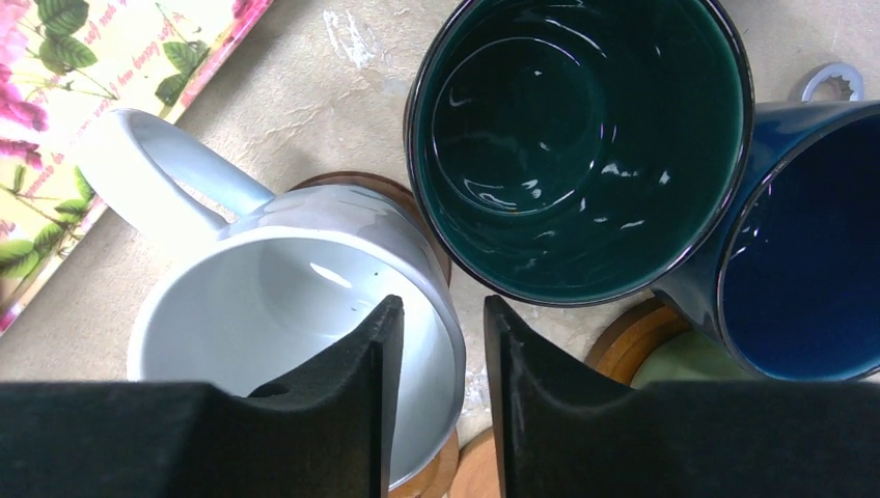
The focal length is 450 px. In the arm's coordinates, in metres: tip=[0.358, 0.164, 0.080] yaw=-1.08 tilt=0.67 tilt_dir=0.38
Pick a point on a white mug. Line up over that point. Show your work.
White mug: pixel (289, 274)
Where the gripper would land: (443, 302)
Offset right in the image ≈ -0.063 m
Offset up in the image ≈ -0.004 m
Image right, in the arm's axes = (cos(yaw), sin(yaw)) = (cos(-1.08), sin(-1.08)) = (0.471, -0.882)
Image up, in the arm's axes = (-sin(yaw), cos(yaw)) = (0.882, 0.471)
Move = offset right · image right + offset up · image up = -0.063 · (0.471, -0.882) + (-0.004) · (0.882, 0.471) = (-0.033, 0.054) m
New position = tip + move = (0.358, 0.164) + (-0.033, 0.054) = (0.325, 0.218) m
Length of the move = √((-0.033)² + 0.054²) = 0.063 m
Already lined up (within 0.02 m)? 0.063 ≥ 0.02, so no
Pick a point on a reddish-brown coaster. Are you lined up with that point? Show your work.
Reddish-brown coaster: pixel (392, 189)
Where the gripper would land: (443, 302)
Offset right in the image ≈ -0.017 m
Offset up in the image ≈ 0.033 m
Image right, in the arm's axes = (cos(yaw), sin(yaw)) = (cos(-1.08), sin(-1.08)) = (0.471, -0.882)
Image up, in the arm's axes = (-sin(yaw), cos(yaw)) = (0.882, 0.471)
Move = offset right · image right + offset up · image up = -0.017 · (0.471, -0.882) + 0.033 · (0.882, 0.471) = (0.021, 0.031) m
New position = tip + move = (0.358, 0.164) + (0.021, 0.031) = (0.379, 0.195) m
Length of the move = √(0.021² + 0.031²) = 0.037 m
Lined up (within 0.02 m)? 0.037 ≥ 0.02, so no
